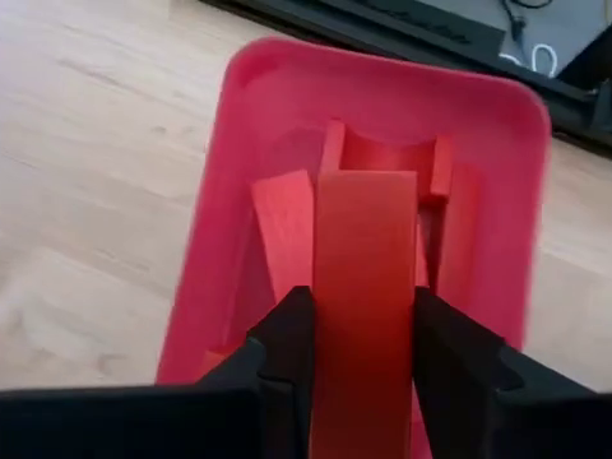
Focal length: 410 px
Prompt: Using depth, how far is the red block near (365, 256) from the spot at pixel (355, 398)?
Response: 1.3 inches.

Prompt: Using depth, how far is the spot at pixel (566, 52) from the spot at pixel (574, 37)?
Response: 2.2 inches.

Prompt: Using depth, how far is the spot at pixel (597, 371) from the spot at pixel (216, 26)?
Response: 11.0 inches.

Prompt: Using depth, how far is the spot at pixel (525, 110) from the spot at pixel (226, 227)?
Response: 5.2 inches.

